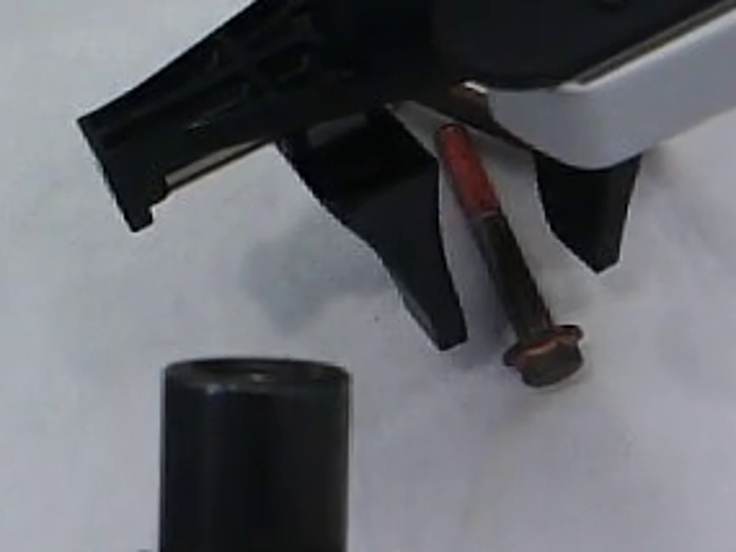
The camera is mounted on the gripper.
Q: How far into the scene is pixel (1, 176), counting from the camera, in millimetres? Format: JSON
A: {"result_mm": 339}
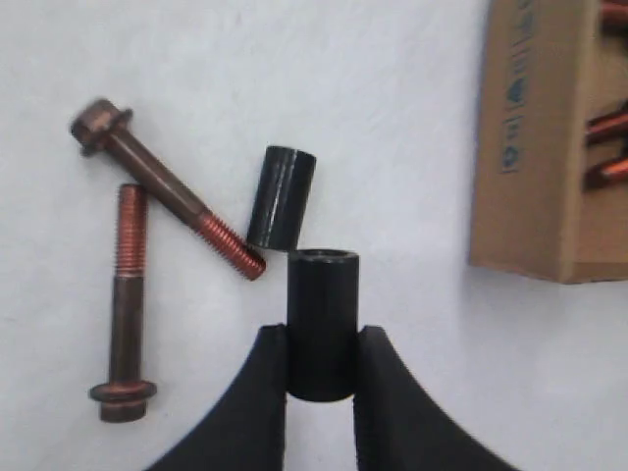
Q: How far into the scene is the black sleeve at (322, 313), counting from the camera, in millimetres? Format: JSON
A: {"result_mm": 107}
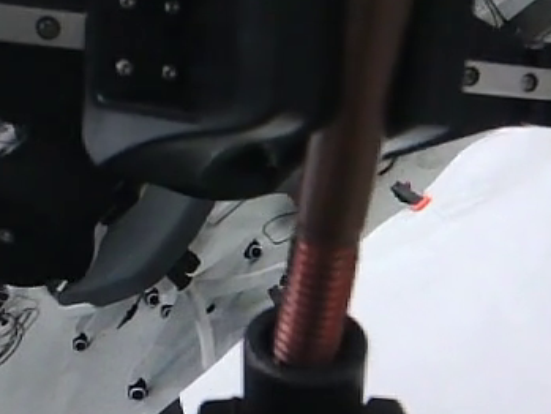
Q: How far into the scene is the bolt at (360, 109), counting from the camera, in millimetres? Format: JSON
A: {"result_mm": 87}
